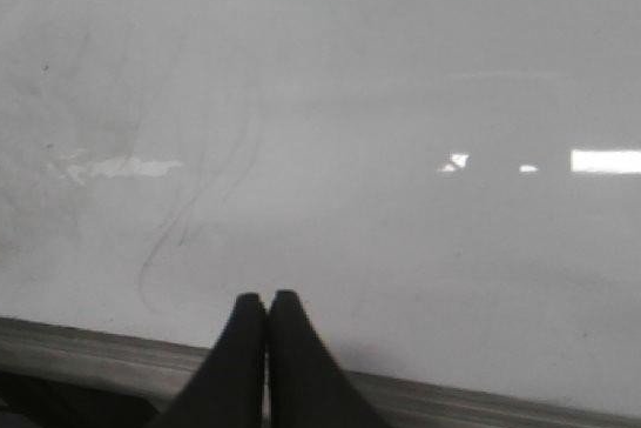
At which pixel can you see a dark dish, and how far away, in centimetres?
No dark dish in this image.
